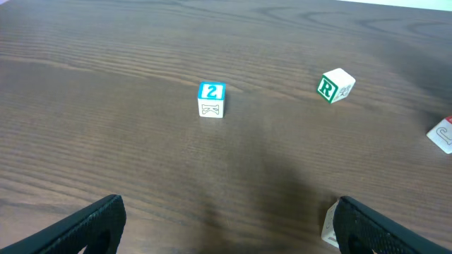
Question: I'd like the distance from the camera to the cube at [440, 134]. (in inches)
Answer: 10.3 in.

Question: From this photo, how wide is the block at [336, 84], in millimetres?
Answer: 43 mm.

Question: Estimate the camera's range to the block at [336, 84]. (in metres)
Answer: 0.281 m.

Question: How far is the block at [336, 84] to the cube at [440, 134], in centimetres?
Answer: 12.9 cm.

